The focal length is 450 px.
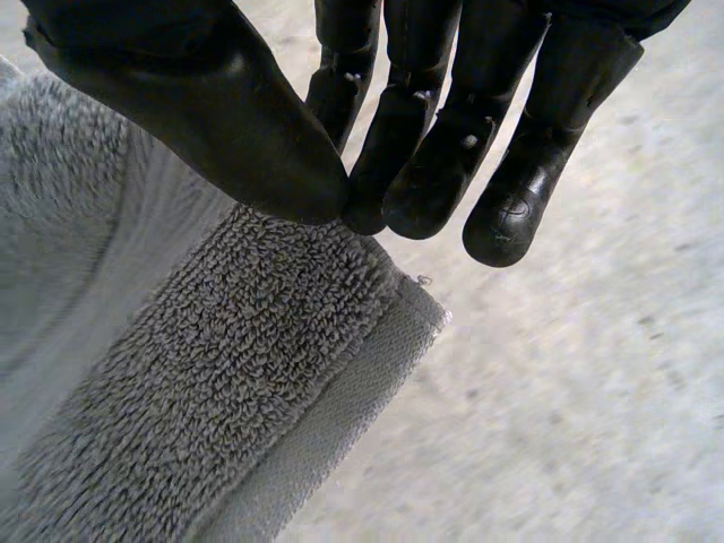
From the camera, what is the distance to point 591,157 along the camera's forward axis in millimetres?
655

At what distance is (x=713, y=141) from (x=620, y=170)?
16.6 centimetres

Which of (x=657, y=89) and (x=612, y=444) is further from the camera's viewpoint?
(x=657, y=89)

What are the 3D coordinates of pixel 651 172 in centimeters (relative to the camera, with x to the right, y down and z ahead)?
(43.4, -14.1, 65.4)

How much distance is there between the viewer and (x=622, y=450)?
0.542 m

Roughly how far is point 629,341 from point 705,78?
46.6cm

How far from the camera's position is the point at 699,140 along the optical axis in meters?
0.675

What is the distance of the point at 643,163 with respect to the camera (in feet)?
2.157

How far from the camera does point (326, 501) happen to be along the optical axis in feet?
1.637

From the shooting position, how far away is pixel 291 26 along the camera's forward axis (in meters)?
0.671

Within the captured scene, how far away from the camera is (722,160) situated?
666 millimetres

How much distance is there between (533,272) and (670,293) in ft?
0.633

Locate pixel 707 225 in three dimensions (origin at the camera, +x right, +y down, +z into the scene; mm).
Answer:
(502, -60, 634)

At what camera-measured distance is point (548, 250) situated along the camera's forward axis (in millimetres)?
608

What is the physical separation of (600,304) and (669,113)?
34.5 cm

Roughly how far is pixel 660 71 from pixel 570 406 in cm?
55.8

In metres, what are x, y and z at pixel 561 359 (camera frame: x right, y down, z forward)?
(0.260, 0.117, 0.568)

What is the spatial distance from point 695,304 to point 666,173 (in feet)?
0.650

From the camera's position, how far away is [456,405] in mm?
541

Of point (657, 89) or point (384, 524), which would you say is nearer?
point (384, 524)

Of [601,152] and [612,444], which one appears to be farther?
[601,152]
